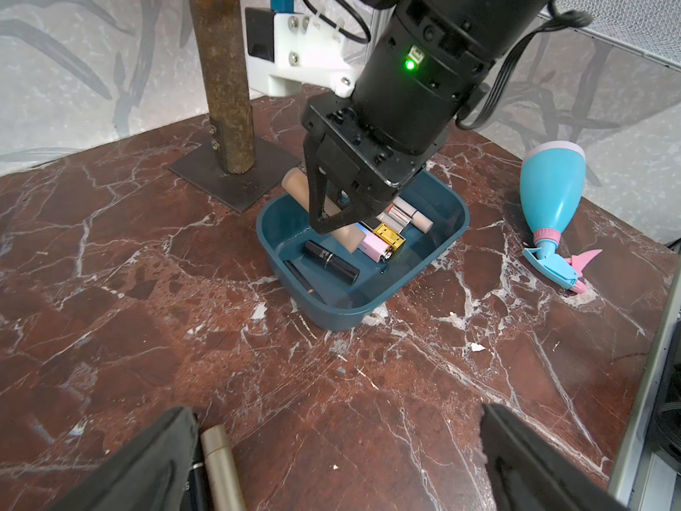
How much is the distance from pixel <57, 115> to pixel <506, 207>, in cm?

Best guess: 70cm.

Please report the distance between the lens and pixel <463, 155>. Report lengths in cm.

About 56cm from the camera.

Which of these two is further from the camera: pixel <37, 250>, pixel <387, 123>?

Pixel <37, 250>, it's more distant.

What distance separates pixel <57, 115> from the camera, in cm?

Approximately 42cm.

